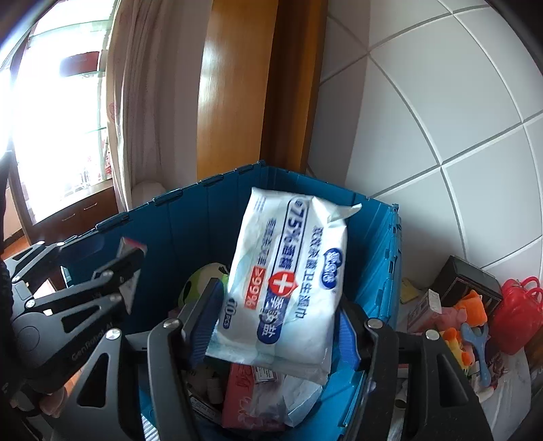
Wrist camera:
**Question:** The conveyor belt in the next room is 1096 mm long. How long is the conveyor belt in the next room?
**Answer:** 1096 mm.

**Question:** Check the photo: how much farther is the crate seen at (170, 200) than the point at (130, 287)? (in metres) Return JSON.
**Answer:** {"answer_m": 0.218}

**Question:** The point at (285, 379) — depth? (in metres) Return JSON.
**Answer:** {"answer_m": 0.205}

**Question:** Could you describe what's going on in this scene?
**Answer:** A black robotic gripper is holding up a white plastic package with red and blue lettering above an open blue container with other packages inside. To the right, a red object and various colorful items sit in front of a padded white surface. Behind the container are a curtain, a bright window and a brown wooden panel.

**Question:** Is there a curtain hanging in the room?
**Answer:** Yes, on the left.

**Question:** depth of the point at (423, 318)
(in metres) Return JSON.
**Answer:** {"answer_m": 0.426}

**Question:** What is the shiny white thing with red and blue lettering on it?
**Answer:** A plastic package.

